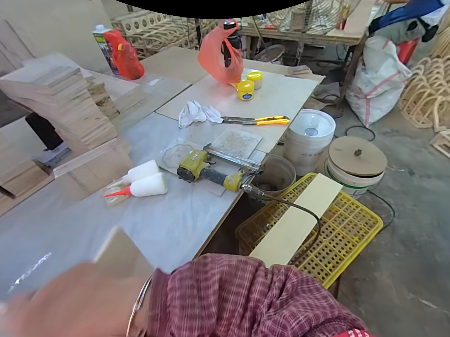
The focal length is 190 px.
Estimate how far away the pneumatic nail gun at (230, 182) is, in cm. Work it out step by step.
Endpoints: (177, 174), (264, 194)
Physical span ≈ 28.7 cm
Apparent span = √((264 − 177)² + (194 − 174)²) = 89 px
Depth = focal length × physical span ÷ apparent span = 190 × 28.7 ÷ 89 = 61.3 cm
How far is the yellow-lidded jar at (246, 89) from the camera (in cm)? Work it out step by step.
Endpoints: (245, 79), (245, 100)
Physical span ≈ 10.2 cm
Apparent span = 100 − 79 = 21 px
Depth = focal length × physical span ÷ apparent span = 190 × 10.2 ÷ 21 = 92.3 cm
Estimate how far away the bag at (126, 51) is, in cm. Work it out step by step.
Endpoints: (110, 31), (134, 79)
Physical span ≈ 31.8 cm
Apparent span = √((134 − 110)² + (79 − 31)²) = 54 px
Depth = focal length × physical span ÷ apparent span = 190 × 31.8 ÷ 54 = 111.9 cm
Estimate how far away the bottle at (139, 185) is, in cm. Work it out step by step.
Endpoints: (104, 196), (164, 180)
Physical span ≈ 19.0 cm
Apparent span = √((164 − 104)² + (196 − 180)²) = 62 px
Depth = focal length × physical span ÷ apparent span = 190 × 19.0 ÷ 62 = 58.2 cm
